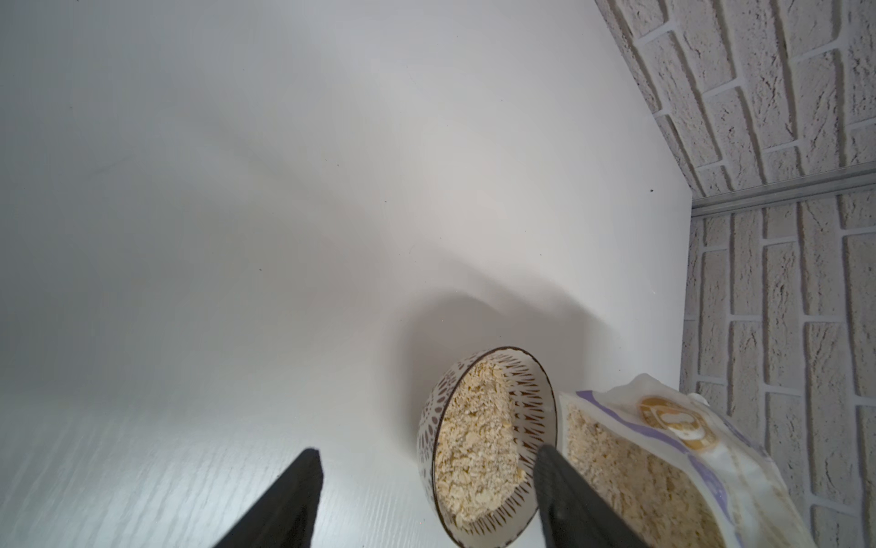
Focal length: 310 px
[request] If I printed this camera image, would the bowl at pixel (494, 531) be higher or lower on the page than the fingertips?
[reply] lower
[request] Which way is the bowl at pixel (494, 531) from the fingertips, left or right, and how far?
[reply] 38mm right
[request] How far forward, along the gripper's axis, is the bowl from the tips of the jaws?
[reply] 41mm
